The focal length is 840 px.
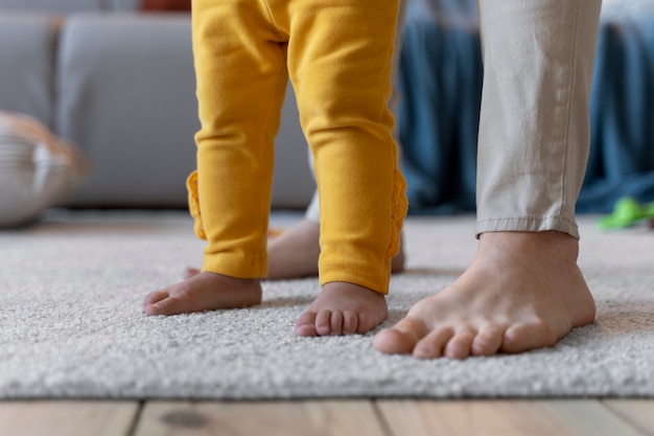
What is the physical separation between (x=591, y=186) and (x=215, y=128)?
1.59 metres

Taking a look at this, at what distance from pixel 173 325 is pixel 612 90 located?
1.79m

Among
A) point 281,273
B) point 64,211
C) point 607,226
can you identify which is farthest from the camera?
point 64,211

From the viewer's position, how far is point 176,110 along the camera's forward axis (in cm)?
210

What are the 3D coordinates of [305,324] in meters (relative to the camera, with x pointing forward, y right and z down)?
(0.70, -0.02, 0.09)

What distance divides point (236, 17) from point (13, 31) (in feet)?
4.83

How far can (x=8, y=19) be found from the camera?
2.13 metres

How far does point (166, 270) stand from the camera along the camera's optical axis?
3.85ft

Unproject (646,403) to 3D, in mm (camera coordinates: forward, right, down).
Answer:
(542, 206, 119)

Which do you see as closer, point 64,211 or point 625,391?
point 625,391

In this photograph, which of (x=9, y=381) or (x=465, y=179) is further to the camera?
(x=465, y=179)

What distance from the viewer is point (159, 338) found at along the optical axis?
671 millimetres

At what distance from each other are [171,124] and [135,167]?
14 cm

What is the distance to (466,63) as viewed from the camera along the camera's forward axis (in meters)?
2.22

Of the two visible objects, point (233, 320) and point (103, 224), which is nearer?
point (233, 320)

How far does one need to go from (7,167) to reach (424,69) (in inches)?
41.8

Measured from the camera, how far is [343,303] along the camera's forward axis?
0.73 meters

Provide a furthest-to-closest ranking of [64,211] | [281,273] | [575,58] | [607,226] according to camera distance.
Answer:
1. [64,211]
2. [607,226]
3. [281,273]
4. [575,58]

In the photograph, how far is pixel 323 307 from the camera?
0.73m

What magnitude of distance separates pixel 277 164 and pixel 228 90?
127 centimetres

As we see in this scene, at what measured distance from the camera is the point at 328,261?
77cm

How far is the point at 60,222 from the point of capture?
1.95 m

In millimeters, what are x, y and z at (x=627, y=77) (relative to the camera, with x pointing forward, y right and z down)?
(2230, 798, -372)
